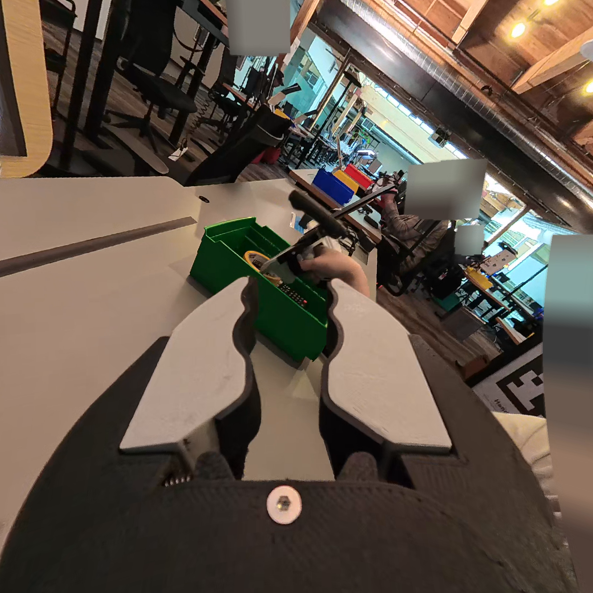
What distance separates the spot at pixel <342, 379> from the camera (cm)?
7.8 cm
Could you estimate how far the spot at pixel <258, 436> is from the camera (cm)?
38.4 cm
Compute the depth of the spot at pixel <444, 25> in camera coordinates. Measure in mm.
4755 mm
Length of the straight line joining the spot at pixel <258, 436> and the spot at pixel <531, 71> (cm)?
636.4 cm
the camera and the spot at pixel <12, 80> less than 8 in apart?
nope
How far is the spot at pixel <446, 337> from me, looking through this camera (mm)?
3944 mm
